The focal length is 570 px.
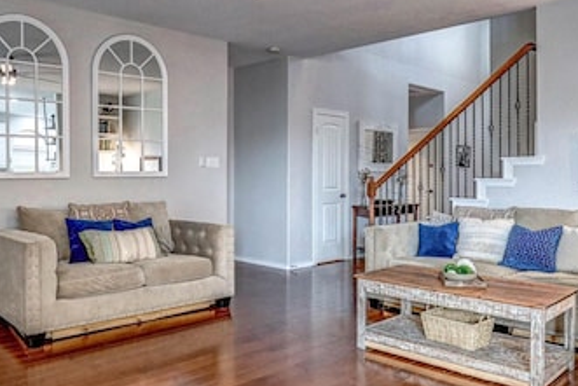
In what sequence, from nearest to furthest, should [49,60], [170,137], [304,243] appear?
[49,60] → [170,137] → [304,243]

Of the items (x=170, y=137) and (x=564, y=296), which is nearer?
(x=564, y=296)

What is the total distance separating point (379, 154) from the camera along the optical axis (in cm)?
817

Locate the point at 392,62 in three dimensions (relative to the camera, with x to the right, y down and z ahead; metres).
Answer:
(1.53, -1.97, 8.36)

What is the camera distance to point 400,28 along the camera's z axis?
563 centimetres

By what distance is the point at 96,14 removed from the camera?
5.06 m

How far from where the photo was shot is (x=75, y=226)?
4431 millimetres

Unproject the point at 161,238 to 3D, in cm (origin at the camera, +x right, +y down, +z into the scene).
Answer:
(-113, 39, 503)

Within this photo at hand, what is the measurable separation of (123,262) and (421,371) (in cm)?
228

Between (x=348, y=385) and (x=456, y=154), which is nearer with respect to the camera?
(x=348, y=385)

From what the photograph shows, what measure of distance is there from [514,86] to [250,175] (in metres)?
3.43

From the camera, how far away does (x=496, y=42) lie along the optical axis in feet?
22.7

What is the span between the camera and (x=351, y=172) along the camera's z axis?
25.6 feet

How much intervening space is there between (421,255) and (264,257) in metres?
2.94

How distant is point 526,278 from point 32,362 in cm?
329

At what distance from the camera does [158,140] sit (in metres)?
5.59

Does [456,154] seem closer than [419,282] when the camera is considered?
No

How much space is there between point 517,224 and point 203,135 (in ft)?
10.4

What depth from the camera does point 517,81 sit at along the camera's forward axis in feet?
19.2

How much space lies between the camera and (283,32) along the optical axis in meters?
5.72

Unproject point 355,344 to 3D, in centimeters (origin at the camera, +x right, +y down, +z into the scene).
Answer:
(45, 103, 401)

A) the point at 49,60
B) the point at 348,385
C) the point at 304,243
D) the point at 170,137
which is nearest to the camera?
the point at 348,385

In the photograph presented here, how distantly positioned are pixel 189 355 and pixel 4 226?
6.55 feet
